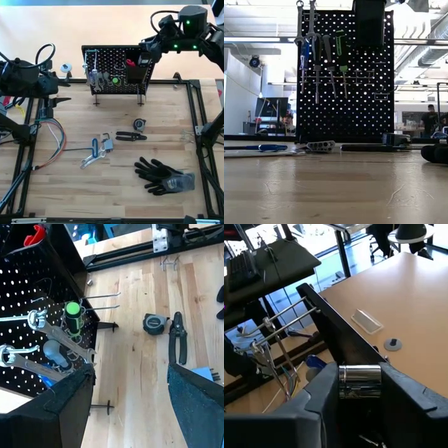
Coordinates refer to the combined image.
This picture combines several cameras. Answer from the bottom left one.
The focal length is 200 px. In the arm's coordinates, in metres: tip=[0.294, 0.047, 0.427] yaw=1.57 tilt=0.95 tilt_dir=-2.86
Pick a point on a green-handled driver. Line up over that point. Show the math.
Green-handled driver: at (73, 311)
Spot straight below the gripper: (188, 438)
Error right in the picture ≈ -0.124 m
Error up in the picture ≈ 0.161 m
Picture right, in the arm's axes = (cos(yaw), sin(yaw)) = (cos(1.57), sin(1.57)) = (0.001, 1.000)
Picture up, in the arm's axes = (-sin(yaw), cos(yaw)) = (-1.000, 0.001)
Move = error right * picture right + error up * picture up = -0.124 * (0.001, 1.000) + 0.161 * (-1.000, 0.001) = (-0.161, -0.124) m
New position = tip + move = (0.294, 0.047) + (-0.161, -0.124) = (0.133, -0.077) m
Length of the move = sqrt((-0.161)^2 + (-0.124)^2) = 0.203 m
Lined up to begin with (within 0.02 m)? 0.203 >= 0.02, so no
